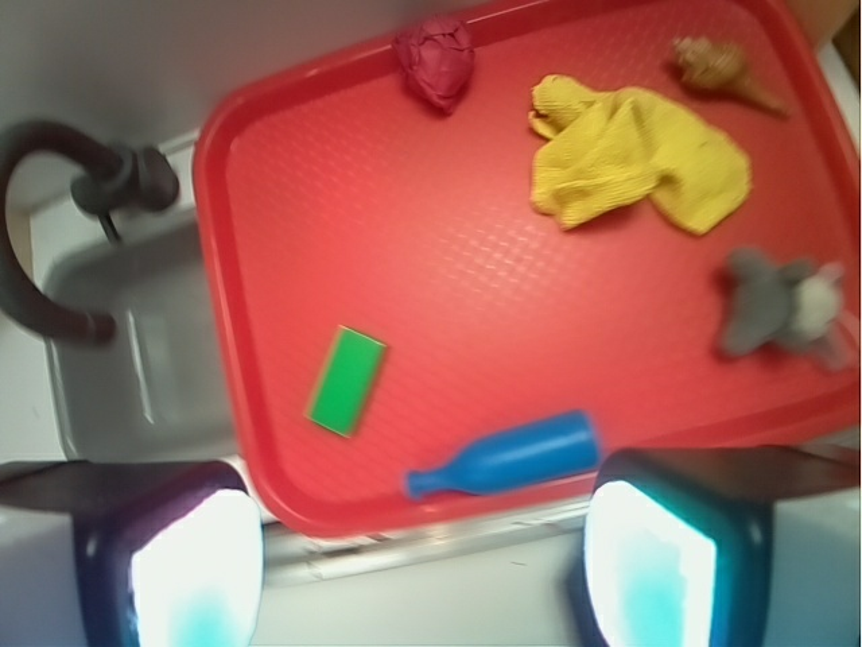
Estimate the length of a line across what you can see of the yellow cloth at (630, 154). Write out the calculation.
Physical size ≈ 12.3 cm
Edge pixels: (538, 151), (747, 159)
Size in the image = √((747 − 538)² + (159 − 151)²) = 209 px
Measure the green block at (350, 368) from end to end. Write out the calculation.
Physical size ≈ 6.2 cm
Edge pixels: (327, 427), (363, 336)
Size in the image = √((363 − 327)² + (427 − 336)²) = 98 px
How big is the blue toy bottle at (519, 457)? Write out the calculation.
Physical size ≈ 11.0 cm
Edge pixels: (407, 488), (594, 437)
Size in the image = √((594 − 407)² + (488 − 437)²) = 194 px
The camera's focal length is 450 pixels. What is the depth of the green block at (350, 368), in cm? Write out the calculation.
Distance = focal length × physical size / size in the image = 450 × 6.2 / 98 = 28.5 cm
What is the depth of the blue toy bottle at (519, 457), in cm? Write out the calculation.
Distance = focal length × physical size / size in the image = 450 × 11.0 / 194 = 25.5 cm
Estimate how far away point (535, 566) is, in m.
0.27
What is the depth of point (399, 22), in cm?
28.5
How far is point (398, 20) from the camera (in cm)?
28.4
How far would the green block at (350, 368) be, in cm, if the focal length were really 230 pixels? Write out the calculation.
Distance = focal length × physical size / size in the image = 230 × 6.2 / 98 = 14.6 cm
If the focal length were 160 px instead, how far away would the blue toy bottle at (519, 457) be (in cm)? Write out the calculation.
Distance = focal length × physical size / size in the image = 160 × 11.0 / 194 = 9.1 cm
